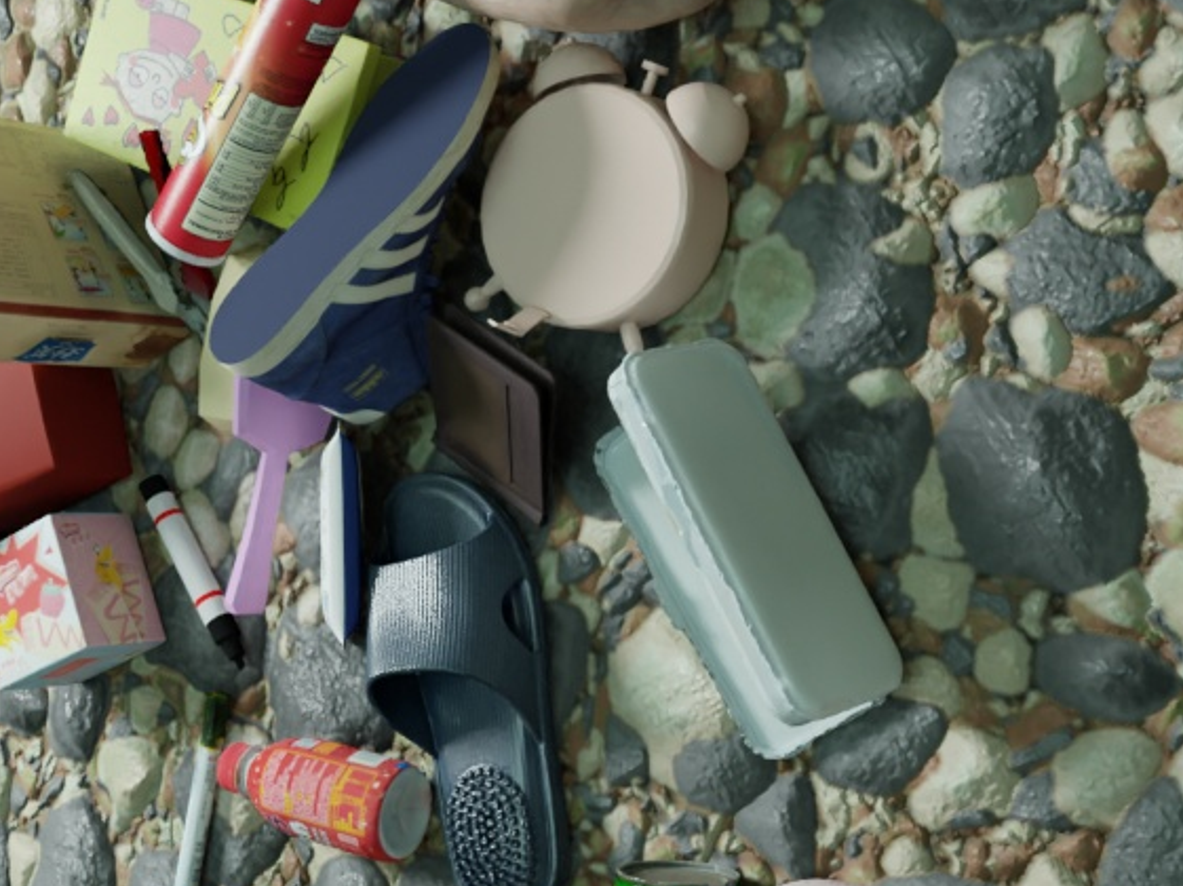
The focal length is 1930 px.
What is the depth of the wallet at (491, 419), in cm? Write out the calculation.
Edges: (440, 309), (536, 528)
Physical size parallel to the image plane ≈ 13.4 cm
Size in the image = √((536 - 440)² + (528 - 309)²) = 239 px
Distance from the camera = focal length · physical size / size in the image = 1930 · 13.4 / 239 = 108.2 cm
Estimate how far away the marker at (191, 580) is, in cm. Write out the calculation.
Edges: (148, 477), (242, 668)
Physical size parallel to the image plane ≈ 13.9 cm
Size in the image = √((242 - 148)² + (668 - 477)²) = 213 px
Distance from the camera = focal length · physical size / size in the image = 1930 · 13.9 / 213 = 125.9 cm
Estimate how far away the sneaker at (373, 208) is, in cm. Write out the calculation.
Edges: (492, 38), (236, 375)
Physical size parallel to the image plane ≈ 24.1 cm
Size in the image = √((492 - 236)² + (375 - 38)²) = 423 px
Distance from the camera = focal length · physical size / size in the image = 1930 · 24.1 / 423 = 110.0 cm
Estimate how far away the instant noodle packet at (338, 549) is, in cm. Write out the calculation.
Edges: (338, 430), (344, 643)
Physical size parallel to the image plane ≈ 12.7 cm
Size in the image = √((344 - 338)² + (643 - 430)²) = 213 px
Distance from the camera = focal length · physical size / size in the image = 1930 · 12.7 / 213 = 115.1 cm
